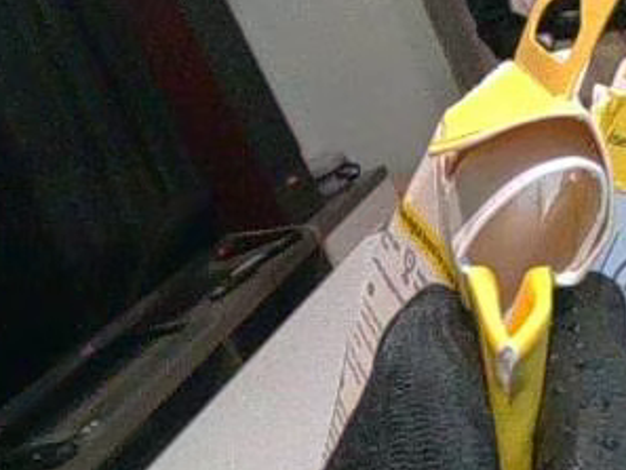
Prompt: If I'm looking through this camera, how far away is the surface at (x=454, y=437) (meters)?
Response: 0.067m

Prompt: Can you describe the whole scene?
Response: The view is tilted, with a large dark area and a dark ledge holding small, hard-to-identify items on the left. On the right are bright yellow and white parts around a brownish rounded area, with black textured material below. A pale surface with dark markings runs between the two sides, and a plain grey area is visible behind.

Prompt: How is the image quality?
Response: Grainy and blurry, with dark areas on the left.

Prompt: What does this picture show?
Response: It shows a tilted close-up of yellow and white parts with a brownish rounded area and dark textured material, next to a dark ledge with a few small items on it.

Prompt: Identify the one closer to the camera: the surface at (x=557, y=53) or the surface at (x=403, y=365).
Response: the surface at (x=403, y=365)

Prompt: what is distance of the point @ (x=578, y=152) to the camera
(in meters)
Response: 0.097m

